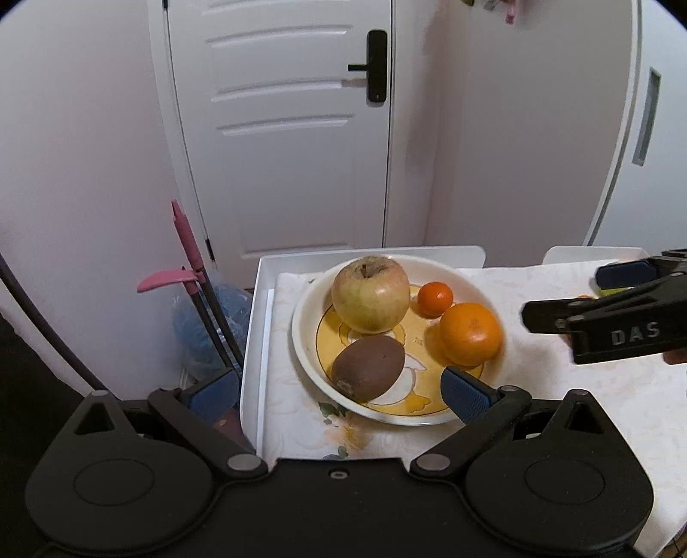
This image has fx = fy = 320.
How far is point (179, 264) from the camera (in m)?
1.119
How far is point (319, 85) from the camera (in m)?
0.907
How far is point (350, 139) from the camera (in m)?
1.054
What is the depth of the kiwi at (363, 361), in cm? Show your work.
Physical size ≈ 4.5 cm
Edge pixels: (348, 346), (390, 387)
Apparent size = √((390 - 348)² + (387 - 346)²) = 59 px
Depth = focal length · physical size / apparent size = 320 · 4.5 / 59 = 24.4 cm
